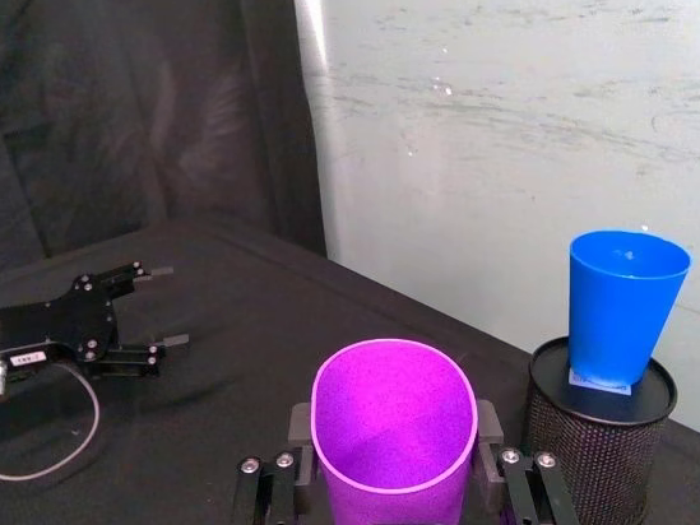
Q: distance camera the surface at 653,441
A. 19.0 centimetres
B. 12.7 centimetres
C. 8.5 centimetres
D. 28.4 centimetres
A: D
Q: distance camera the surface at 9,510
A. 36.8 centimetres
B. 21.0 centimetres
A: A
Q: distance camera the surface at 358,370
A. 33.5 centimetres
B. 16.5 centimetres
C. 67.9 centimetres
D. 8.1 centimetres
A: B
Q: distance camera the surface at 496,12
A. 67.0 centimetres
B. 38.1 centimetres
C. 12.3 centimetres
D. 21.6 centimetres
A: A
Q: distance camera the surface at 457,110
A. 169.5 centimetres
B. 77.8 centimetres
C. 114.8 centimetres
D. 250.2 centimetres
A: B
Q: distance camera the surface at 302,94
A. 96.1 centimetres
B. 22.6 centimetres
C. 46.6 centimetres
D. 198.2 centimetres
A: A
